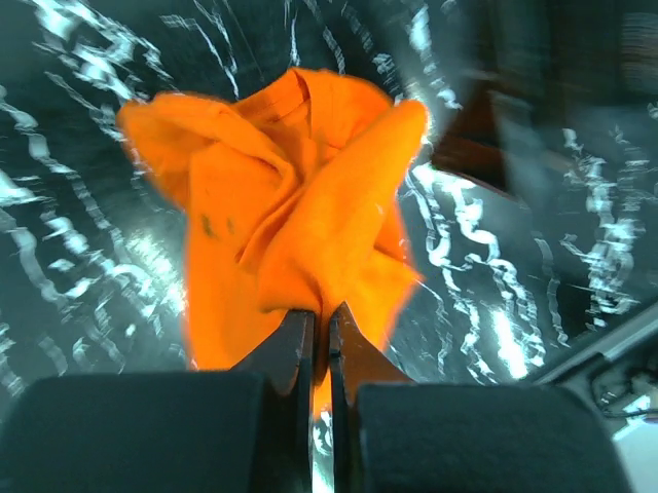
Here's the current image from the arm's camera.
> Tell me the distance from the viewpoint to the surface at x=92, y=29.
10.1 inches
> Find the depth of the surface at x=442, y=101.
13.0 inches
> The surface at x=442, y=101 is how far from the surface at x=551, y=349?
11.6 inches
